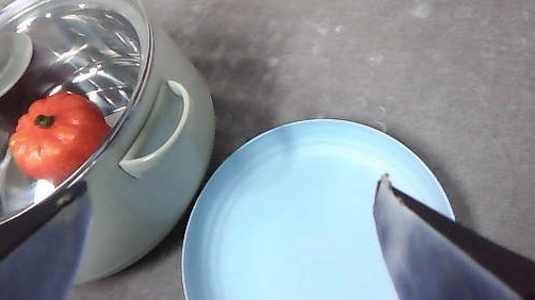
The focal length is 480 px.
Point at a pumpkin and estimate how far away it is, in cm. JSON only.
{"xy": [62, 128], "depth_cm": 39.2}
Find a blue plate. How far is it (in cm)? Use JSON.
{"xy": [282, 251], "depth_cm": 37.0}
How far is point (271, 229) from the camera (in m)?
0.384
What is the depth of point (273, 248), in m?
0.374
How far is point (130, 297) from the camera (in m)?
0.402
